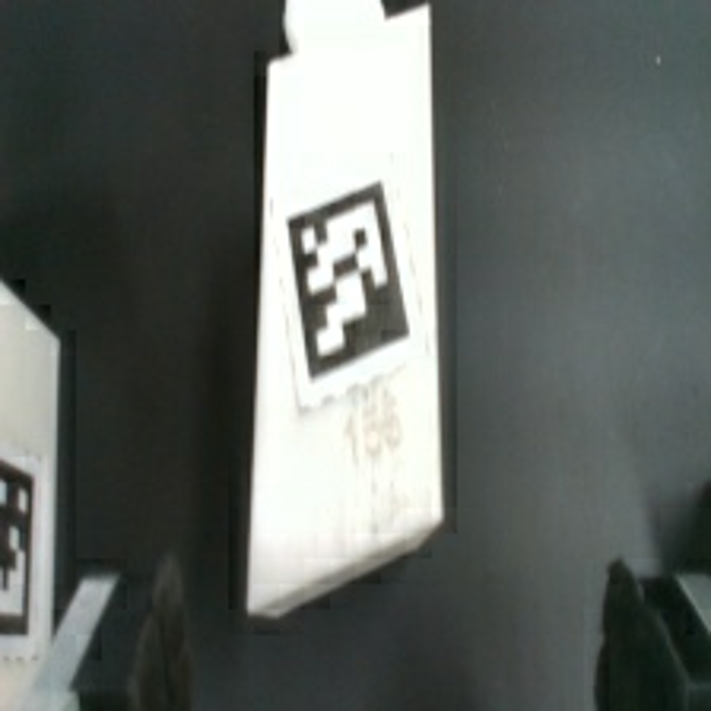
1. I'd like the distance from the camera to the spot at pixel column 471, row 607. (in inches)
around 4.8 inches
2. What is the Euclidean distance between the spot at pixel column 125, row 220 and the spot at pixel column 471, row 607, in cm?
around 10.7 centimeters
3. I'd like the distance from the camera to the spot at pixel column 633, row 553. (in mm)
around 126 millimeters
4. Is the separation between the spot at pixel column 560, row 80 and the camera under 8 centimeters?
no
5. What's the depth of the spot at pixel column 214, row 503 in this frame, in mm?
around 125 millimeters
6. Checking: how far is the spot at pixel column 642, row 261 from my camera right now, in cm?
around 14.0 centimeters
